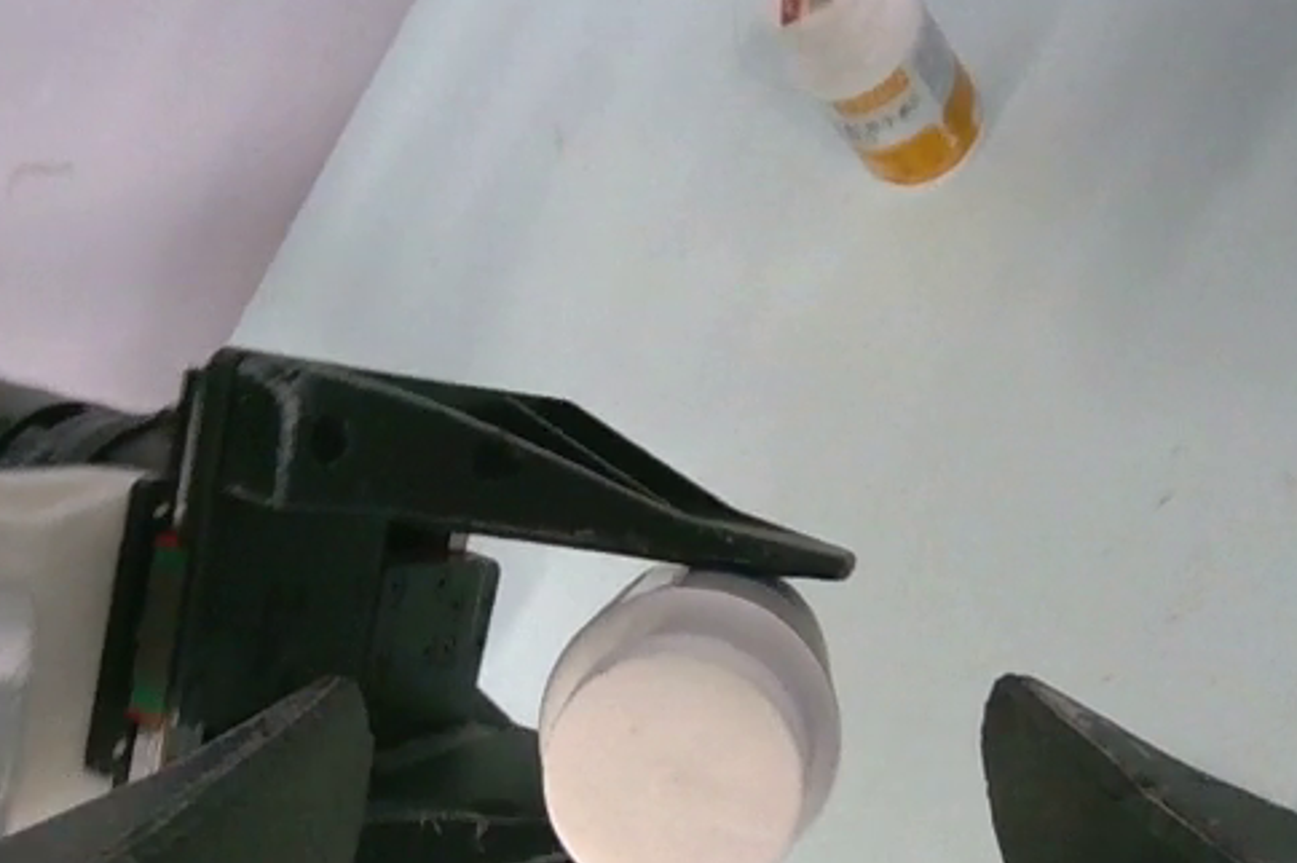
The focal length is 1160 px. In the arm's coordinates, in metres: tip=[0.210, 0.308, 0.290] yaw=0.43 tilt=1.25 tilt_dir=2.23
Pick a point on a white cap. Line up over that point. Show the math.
White cap: pixel (690, 735)
Going straight down, the gripper lands at: (749, 720)
Offset right in the image ≈ -0.008 m
Offset up in the image ≈ -0.002 m
Image right, in the arm's axes = (cos(yaw), sin(yaw)) = (cos(0.43), sin(0.43)) = (0.909, 0.417)
Image up, in the arm's axes = (-sin(yaw), cos(yaw)) = (-0.417, 0.909)
Move = offset right · image right + offset up · image up = -0.008 · (0.909, 0.417) + (-0.002) · (-0.417, 0.909) = (-0.006, -0.005) m
Target = tip + move = (0.210, 0.308) + (-0.006, -0.005) = (0.204, 0.303) m
Distance to move = √((-0.006)² + (-0.005)²) = 0.008 m
Lined up before the move (within 0.02 m)? 0.008 < 0.02, so yes
